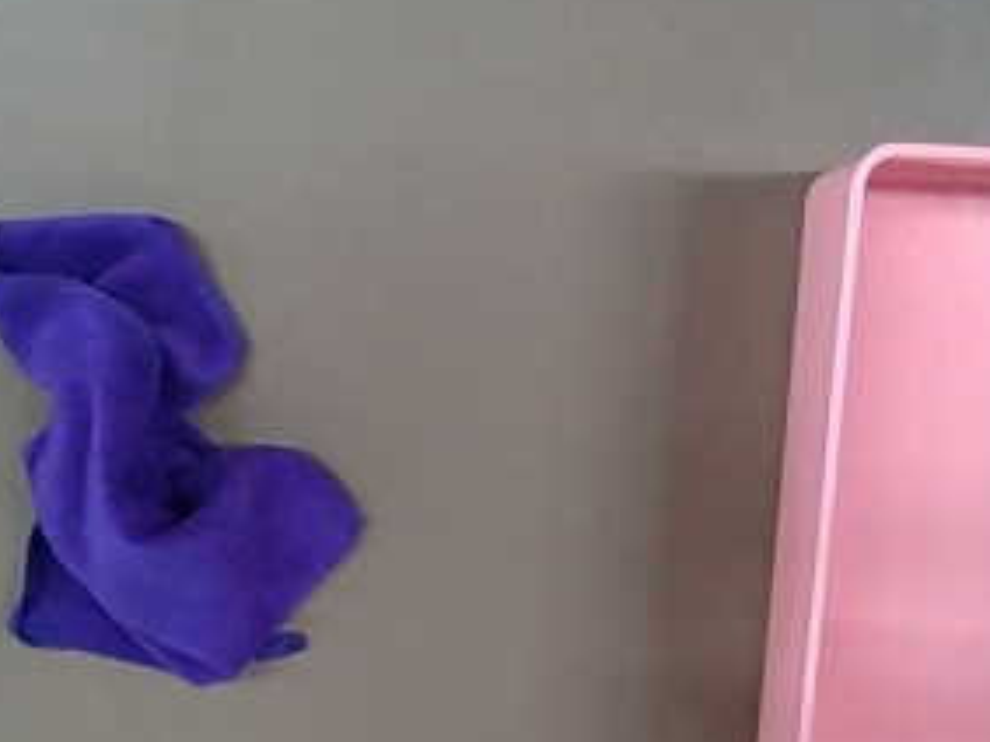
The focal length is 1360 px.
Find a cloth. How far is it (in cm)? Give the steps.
Location: (180, 547)
Opposite edges: (141, 216), (201, 685)
Apparent size = sqrt((201 - 141)^2 + (685 - 216)^2) = 473 px
Actual size ≈ 19.2 cm
Distance from the camera = focal length * actual size / apparent size = 1360 * 19.2 / 473 = 55.2 cm
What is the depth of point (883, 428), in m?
0.562
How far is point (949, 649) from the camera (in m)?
0.584
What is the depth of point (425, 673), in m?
0.589
